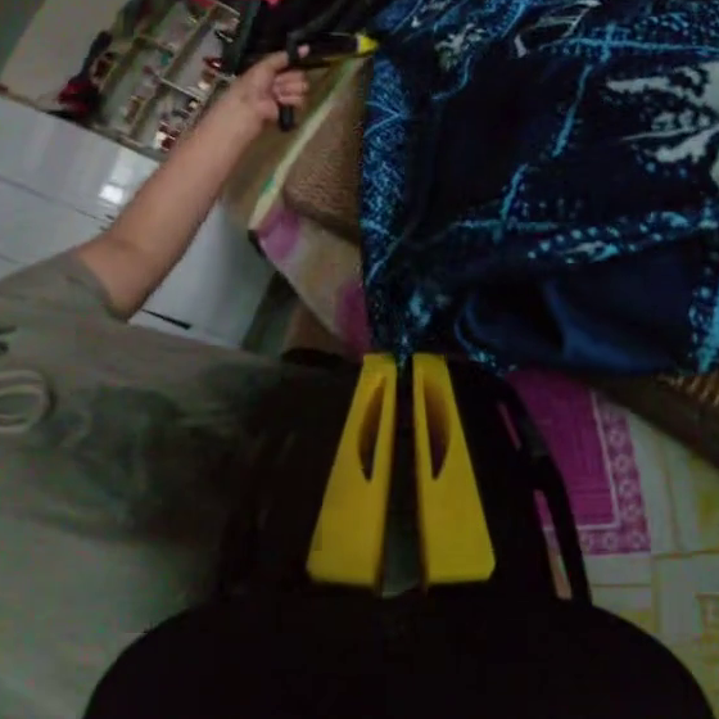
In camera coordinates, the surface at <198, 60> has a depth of 2.249m.
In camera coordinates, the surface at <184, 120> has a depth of 2.493m.
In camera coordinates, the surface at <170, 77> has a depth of 2.236m.
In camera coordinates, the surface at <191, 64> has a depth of 2.247m.
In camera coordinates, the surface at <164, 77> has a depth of 2.193m.
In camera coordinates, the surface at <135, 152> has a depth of 2.065m.
